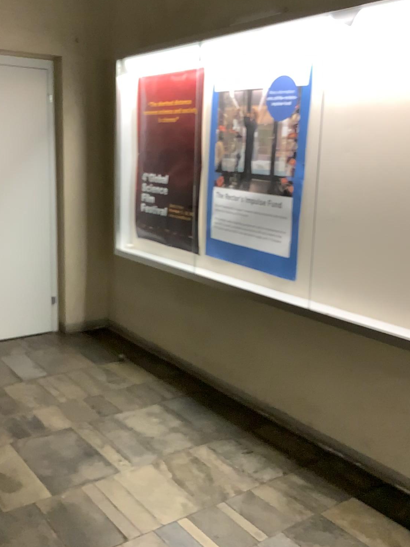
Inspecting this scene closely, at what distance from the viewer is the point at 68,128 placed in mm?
4687

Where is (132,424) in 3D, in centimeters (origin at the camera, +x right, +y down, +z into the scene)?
(-41, 85, 338)

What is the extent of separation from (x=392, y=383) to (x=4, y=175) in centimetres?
322

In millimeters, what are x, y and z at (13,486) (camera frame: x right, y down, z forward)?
(-884, 977, 2760)

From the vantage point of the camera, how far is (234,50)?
10.9ft

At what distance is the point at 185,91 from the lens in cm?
382

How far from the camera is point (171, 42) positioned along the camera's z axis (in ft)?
13.0

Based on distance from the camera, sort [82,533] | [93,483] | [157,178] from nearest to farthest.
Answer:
[82,533] < [93,483] < [157,178]

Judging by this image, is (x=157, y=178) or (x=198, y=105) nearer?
(x=198, y=105)

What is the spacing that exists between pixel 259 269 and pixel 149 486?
1.32m

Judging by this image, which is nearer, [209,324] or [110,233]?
[209,324]

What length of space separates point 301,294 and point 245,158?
2.78 ft

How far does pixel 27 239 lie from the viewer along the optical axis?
4.73 m

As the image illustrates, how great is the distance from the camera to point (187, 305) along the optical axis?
409 centimetres

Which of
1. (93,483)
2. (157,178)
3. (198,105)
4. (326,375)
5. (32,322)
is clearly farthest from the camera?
(32,322)

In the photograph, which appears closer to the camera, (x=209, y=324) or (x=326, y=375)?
(x=326, y=375)

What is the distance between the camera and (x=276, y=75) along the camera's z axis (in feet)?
10.2

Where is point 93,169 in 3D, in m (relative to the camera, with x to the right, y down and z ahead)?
(-0.90, -0.84, 4.79)

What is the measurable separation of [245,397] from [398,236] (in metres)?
1.48

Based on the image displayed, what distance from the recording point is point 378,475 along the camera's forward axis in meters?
2.87

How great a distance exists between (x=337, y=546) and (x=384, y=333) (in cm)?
93

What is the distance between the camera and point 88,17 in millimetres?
4542

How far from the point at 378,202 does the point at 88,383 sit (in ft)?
7.40
